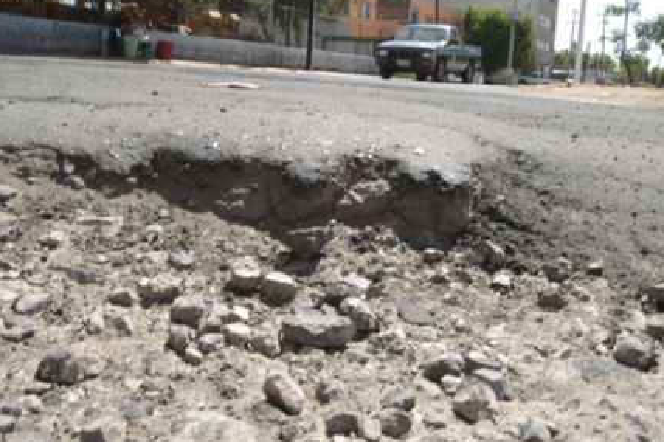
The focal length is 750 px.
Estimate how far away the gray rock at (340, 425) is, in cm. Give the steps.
Endpoints: (324, 423), (361, 423)
Physical size ≈ 11.2 cm
Size in the image = 361 − 324 = 37 px
Depth = focal length × physical size ÷ size in the image = 750 × 11.2 ÷ 37 = 227.0 cm
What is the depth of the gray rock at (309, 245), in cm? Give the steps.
Endpoints: (278, 238), (334, 231)
Physical size ≈ 23.6 cm
Size in the image = √((334 − 278)² + (238 − 231)²) = 56 px
Depth = focal length × physical size ÷ size in the image = 750 × 23.6 ÷ 56 = 316.1 cm
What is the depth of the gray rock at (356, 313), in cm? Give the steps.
Endpoints: (345, 298), (377, 331)
Physical size ≈ 17.1 cm
Size in the image = √((377 − 345)² + (331 − 298)²) = 46 px
Depth = focal length × physical size ÷ size in the image = 750 × 17.1 ÷ 46 = 278.8 cm
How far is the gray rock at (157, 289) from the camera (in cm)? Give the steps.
Endpoints: (137, 291), (182, 287)
Physical size ≈ 17.2 cm
Size in the image = √((182 − 137)² + (291 − 287)²) = 45 px
Depth = focal length × physical size ÷ size in the image = 750 × 17.2 ÷ 45 = 286.7 cm
